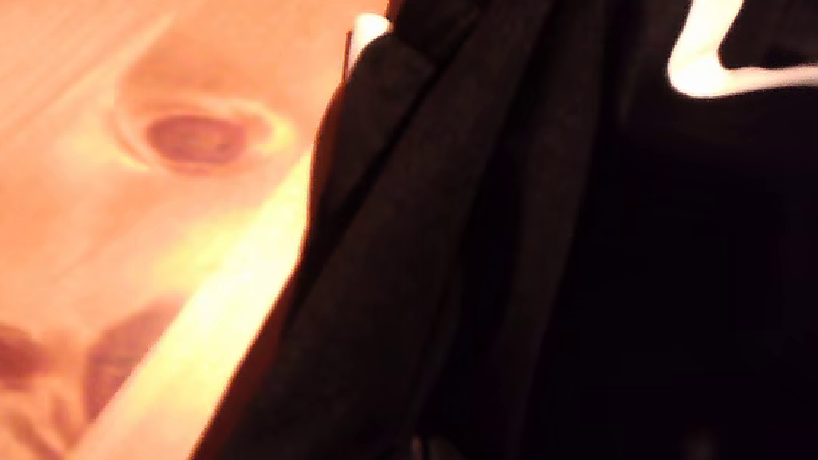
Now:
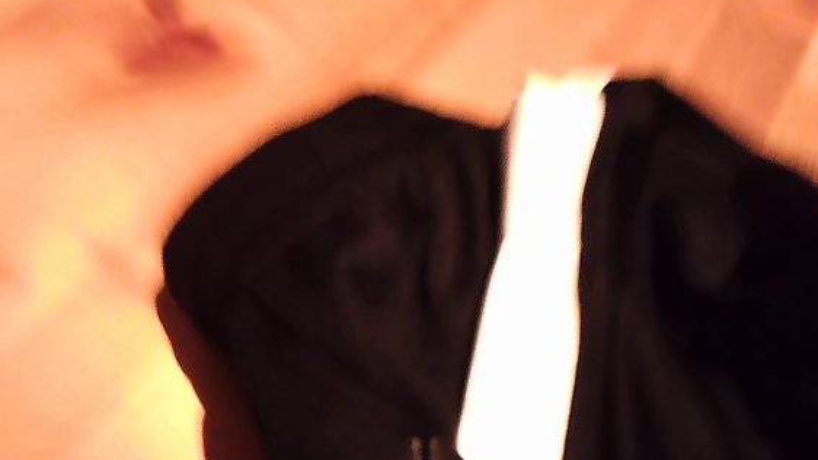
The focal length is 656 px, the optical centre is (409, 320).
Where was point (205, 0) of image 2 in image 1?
out of view
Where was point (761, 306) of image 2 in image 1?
out of view
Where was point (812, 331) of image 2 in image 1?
out of view
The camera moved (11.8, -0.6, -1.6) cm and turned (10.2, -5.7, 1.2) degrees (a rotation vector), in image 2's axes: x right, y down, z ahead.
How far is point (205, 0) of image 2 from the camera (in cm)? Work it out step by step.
In image 1: out of view, so can't triangulate
Depth by eye ≈ 27.6 cm
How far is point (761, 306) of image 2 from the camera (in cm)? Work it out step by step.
In image 1: out of view, so can't triangulate
Depth by eye ≈ 28.0 cm
